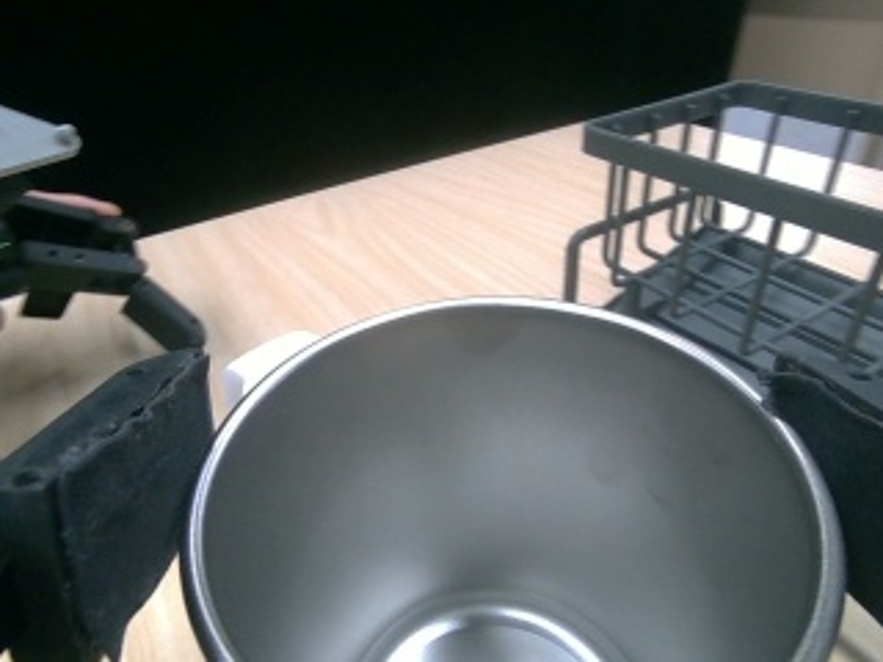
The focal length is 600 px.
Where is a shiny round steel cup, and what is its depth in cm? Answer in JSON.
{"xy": [506, 486], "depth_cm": 11.7}
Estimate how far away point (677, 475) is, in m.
0.10
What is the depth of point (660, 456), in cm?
9.8
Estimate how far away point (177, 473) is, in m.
0.08
